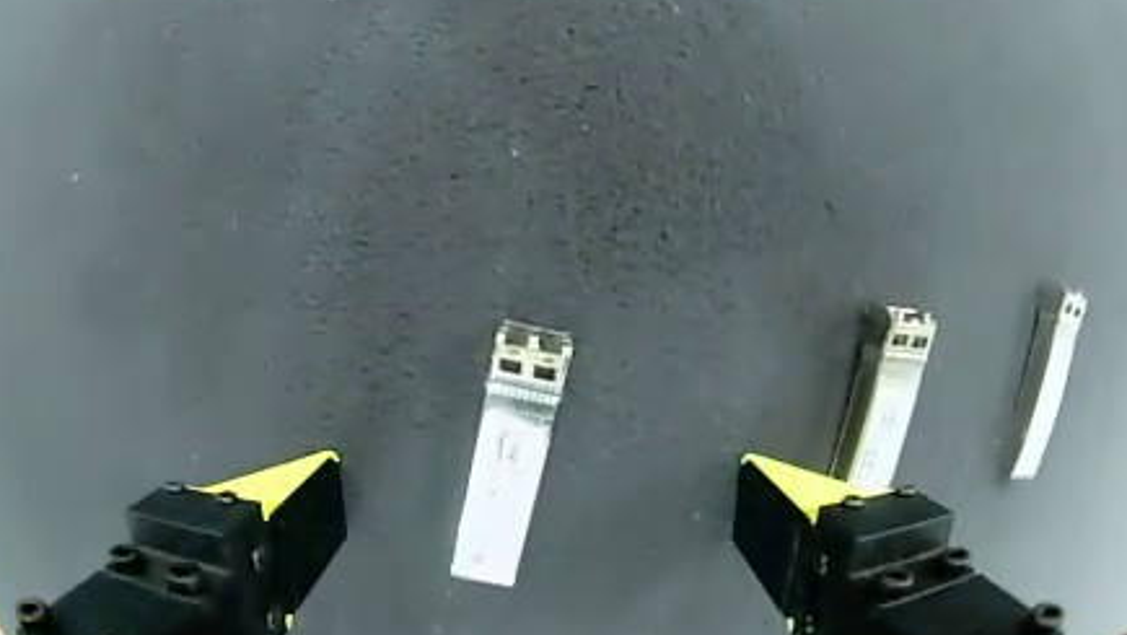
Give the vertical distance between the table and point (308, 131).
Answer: 0.0 inches.
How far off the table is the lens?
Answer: 4.2 inches.
